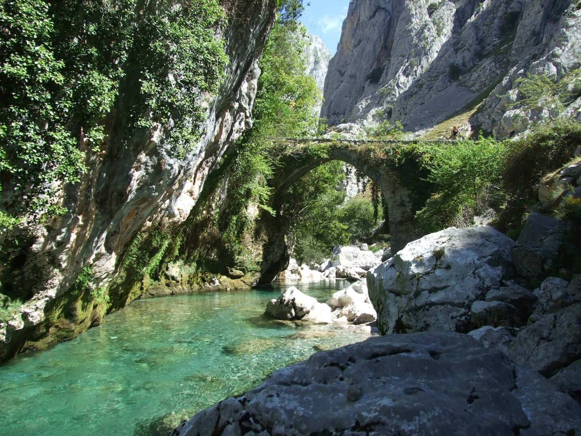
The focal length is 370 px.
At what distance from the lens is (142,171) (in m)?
6.39

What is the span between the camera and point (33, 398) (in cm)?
430

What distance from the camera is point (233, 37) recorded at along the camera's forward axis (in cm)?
810

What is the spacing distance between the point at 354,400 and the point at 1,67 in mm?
4364

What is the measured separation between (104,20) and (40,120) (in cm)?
175

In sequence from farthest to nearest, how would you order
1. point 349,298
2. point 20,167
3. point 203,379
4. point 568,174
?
point 349,298 > point 568,174 > point 203,379 > point 20,167

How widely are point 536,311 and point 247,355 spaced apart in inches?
165

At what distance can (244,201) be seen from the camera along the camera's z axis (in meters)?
15.2

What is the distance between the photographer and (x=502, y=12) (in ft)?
164

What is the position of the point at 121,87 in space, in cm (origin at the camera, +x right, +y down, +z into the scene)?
(-250, -192, 546)

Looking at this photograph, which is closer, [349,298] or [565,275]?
[565,275]

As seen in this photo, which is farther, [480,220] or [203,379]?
[480,220]

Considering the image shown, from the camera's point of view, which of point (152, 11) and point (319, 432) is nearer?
point (319, 432)

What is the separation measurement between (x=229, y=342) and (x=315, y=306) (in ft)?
10.2

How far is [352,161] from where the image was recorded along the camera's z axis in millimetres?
17594

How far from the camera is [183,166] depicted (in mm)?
7672

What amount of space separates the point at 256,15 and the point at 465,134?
32.9m

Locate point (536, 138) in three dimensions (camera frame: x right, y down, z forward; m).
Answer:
(5.46, -1.77, 8.20)

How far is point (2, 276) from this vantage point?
4680mm

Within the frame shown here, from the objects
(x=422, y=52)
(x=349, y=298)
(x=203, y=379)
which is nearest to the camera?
(x=203, y=379)

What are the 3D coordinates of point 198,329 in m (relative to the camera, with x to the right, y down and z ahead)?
(-2.00, 2.42, 8.02)

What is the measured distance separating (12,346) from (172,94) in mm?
4431

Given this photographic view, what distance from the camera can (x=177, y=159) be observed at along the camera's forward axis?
685 cm
